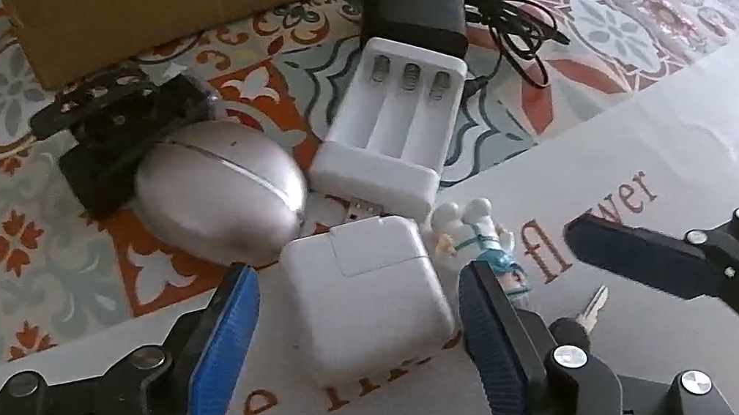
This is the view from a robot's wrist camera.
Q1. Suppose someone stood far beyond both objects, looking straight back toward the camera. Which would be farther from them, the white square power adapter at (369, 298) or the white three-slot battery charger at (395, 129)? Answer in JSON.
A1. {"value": "the white square power adapter"}

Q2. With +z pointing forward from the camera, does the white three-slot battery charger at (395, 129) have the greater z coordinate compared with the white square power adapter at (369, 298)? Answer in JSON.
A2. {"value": "yes"}

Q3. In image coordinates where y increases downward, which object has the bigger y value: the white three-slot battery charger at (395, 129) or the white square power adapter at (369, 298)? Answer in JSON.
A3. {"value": "the white square power adapter"}

